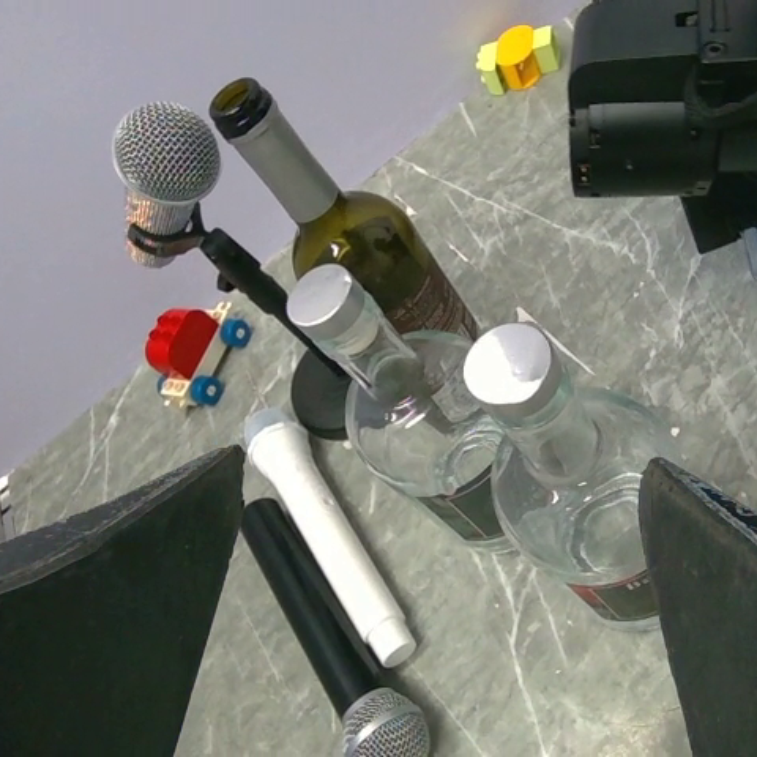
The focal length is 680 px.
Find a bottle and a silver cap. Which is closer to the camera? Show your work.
Bottle: at (355, 235), depth ~ 36.7 cm
Silver cap: at (513, 366), depth ~ 23.6 cm
Compare the depths: 23.6 < 36.7
Closer: silver cap
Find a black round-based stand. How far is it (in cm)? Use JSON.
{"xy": [319, 390], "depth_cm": 58.1}
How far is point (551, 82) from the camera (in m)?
0.70
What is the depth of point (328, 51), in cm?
64.3
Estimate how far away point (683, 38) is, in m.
0.23
